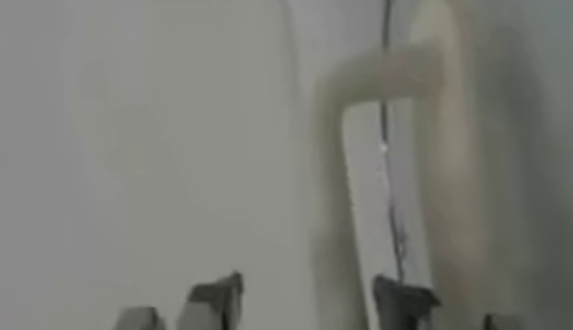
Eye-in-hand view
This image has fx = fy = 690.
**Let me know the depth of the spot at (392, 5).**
10.7 inches

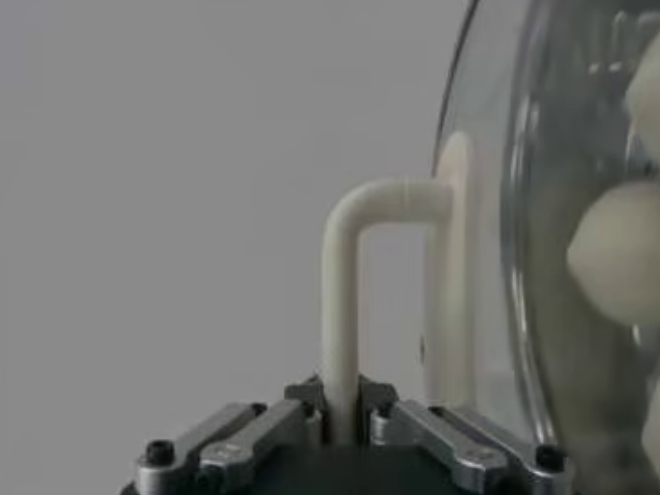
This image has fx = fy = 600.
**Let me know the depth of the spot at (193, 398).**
20.4 inches

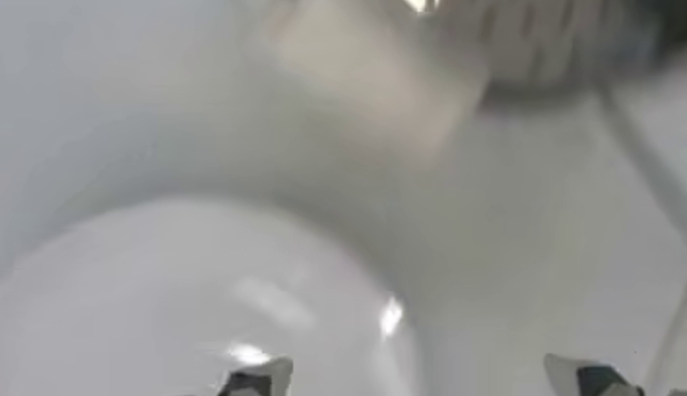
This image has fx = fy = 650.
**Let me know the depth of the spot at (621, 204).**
19.5 inches

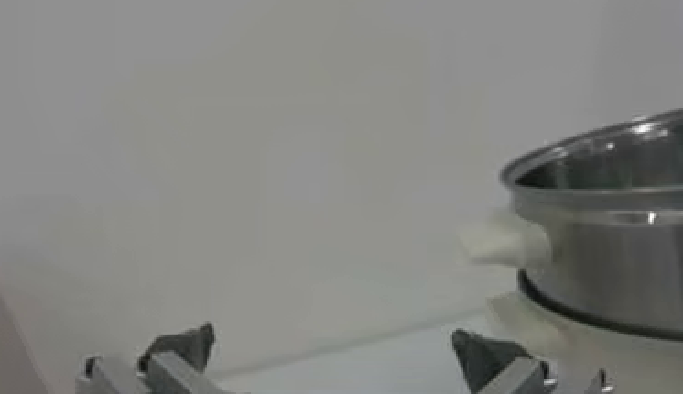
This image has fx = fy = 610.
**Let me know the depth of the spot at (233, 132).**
26.7 inches

